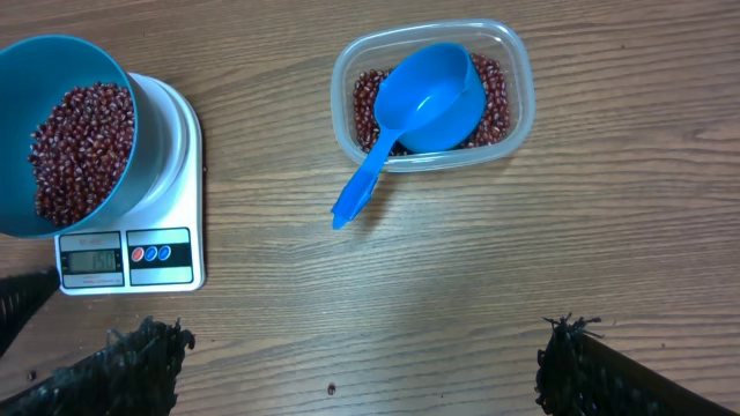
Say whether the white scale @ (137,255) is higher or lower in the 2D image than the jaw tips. In the 2D image, the white scale @ (137,255) appears higher than the jaw tips.
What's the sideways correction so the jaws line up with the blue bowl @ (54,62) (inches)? Roughly 11.0 in to the left.
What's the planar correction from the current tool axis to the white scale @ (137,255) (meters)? The gripper should go 0.230 m to the left and 0.127 m down.
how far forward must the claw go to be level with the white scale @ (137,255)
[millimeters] 242 mm from the fingertips.
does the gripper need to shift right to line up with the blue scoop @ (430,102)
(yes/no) yes
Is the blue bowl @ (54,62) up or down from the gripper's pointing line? For pointing at the blue bowl @ (54,62), the required vertical shift in the gripper frame is up.
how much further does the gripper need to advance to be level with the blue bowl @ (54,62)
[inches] That'd be 11.0 in.
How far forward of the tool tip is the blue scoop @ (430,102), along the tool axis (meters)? I'd say 0.281 m.
